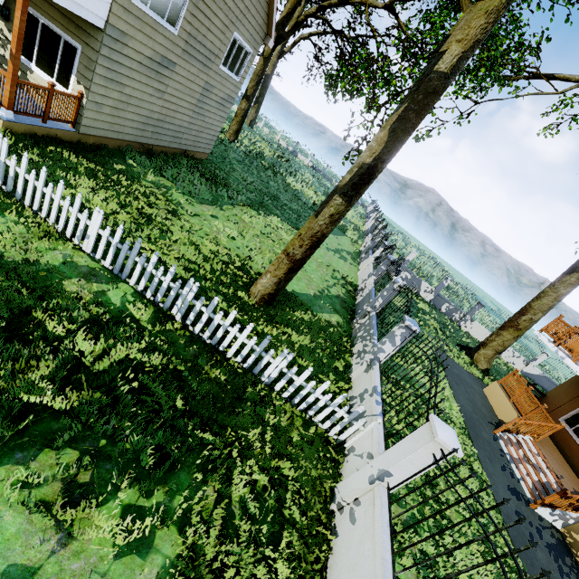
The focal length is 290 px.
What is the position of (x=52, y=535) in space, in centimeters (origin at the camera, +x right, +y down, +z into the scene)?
(-247, 256, 302)

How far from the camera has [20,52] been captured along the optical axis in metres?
6.48

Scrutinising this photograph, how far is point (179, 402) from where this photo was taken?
4.68 metres

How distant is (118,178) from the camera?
8.61 m

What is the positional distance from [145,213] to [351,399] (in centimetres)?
739

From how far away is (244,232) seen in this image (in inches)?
441

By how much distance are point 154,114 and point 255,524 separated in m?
12.7

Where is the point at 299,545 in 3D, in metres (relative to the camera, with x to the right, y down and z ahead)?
(0.15, 3.69, 4.18)

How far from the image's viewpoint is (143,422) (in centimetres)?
403

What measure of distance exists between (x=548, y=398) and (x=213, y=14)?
2139 cm

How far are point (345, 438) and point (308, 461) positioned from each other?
1026 mm

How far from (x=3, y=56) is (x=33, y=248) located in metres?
7.79

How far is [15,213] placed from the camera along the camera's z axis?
18.1 ft

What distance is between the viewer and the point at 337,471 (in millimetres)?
5609

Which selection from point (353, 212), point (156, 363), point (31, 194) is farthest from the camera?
point (353, 212)

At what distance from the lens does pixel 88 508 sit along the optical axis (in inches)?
126

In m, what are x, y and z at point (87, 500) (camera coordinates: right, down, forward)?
(-2.30, 2.41, 3.30)

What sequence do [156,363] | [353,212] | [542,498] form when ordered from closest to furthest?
[156,363]
[542,498]
[353,212]

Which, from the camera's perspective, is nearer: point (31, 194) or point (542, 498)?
point (31, 194)

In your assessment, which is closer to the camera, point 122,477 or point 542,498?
point 122,477

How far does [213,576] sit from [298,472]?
1.84 metres

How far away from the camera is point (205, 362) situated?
5.55 m

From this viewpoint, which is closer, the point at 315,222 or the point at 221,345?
the point at 221,345
